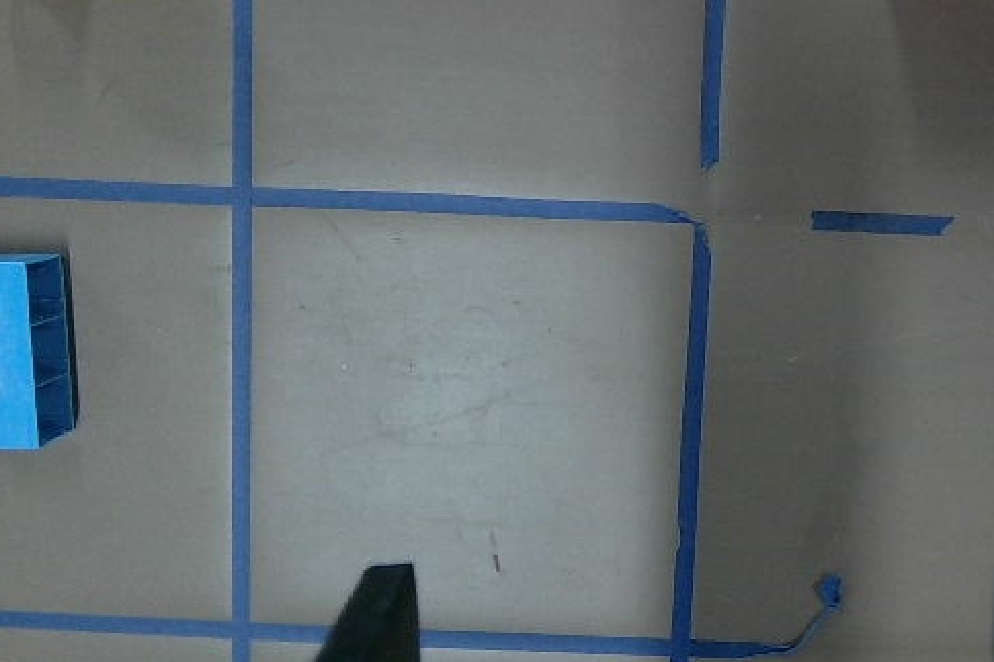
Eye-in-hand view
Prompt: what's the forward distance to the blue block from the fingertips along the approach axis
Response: Along the gripper's pointing direction, the blue block lies ahead of the fingertips by 30.3 centimetres.

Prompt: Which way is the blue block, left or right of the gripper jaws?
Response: Horizontally, the blue block is offset from the gripper to the left.

